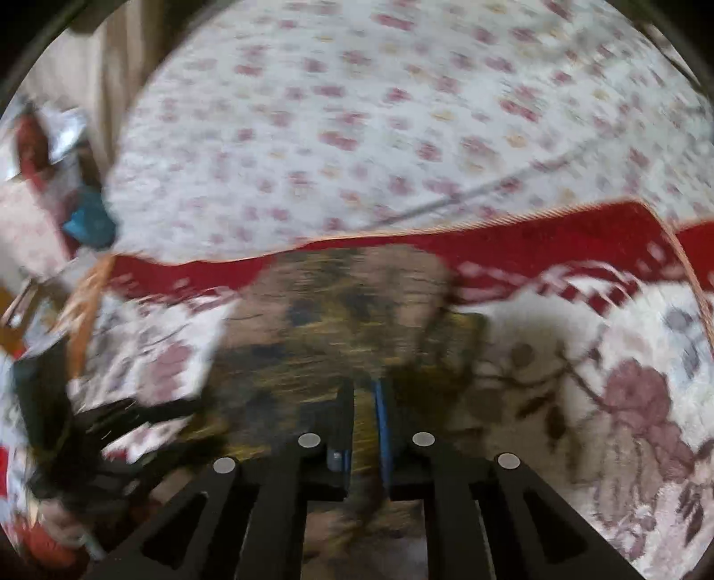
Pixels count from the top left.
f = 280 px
Question: Compared to the spot at (402,498), how much farther from the lens is the spot at (553,203)? Report lengths in m.
Answer: 0.20m, approximately.

Question: Please verify whether the lens is less than 0.7m from the spot at (326,156). Write 1 for yes and 0 for no.
Answer: 1

Question: hey which is further back, the spot at (276,209) or the spot at (478,377)
Answer: The farther one is the spot at (276,209).

Question: Which is closest to the camera between the spot at (209,259) and the spot at (346,290)?
Answer: Looks like the spot at (346,290).

Question: Work out how far the spot at (346,290) is from the spot at (478,377). Report lengths in m.
Answer: roughly 0.13m

